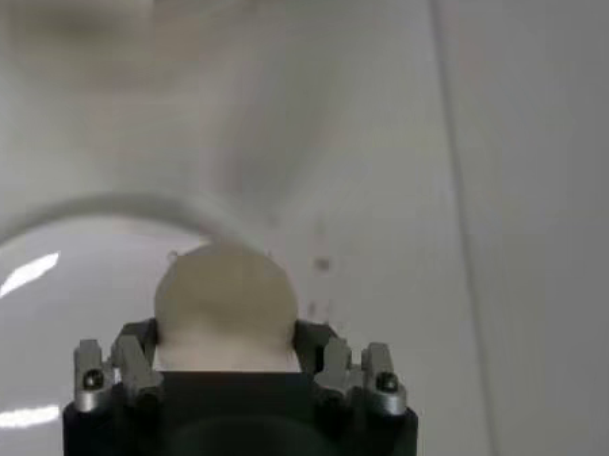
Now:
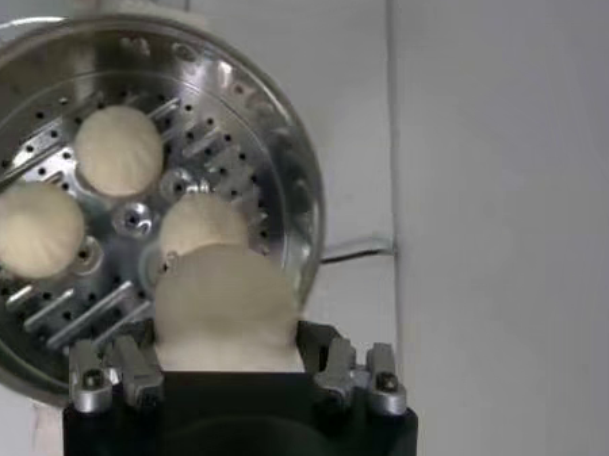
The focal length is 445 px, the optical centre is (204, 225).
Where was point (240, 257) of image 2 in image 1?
moved
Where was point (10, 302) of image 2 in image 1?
out of view
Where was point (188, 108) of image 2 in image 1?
out of view
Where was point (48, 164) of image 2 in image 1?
out of view
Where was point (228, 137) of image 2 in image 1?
out of view
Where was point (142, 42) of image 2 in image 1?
out of view
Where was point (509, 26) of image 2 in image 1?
out of view
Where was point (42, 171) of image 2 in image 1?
out of view
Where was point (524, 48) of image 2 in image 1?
out of view
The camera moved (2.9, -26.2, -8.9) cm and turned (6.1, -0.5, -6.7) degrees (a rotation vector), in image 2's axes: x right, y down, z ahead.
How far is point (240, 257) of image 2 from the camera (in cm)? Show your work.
Match in image 1: it moved, so can't triangulate
Depth by eye ~ 23.6 cm
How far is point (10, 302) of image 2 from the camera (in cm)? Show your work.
Match in image 1: out of view, so can't triangulate
Depth by eye ~ 36.1 cm
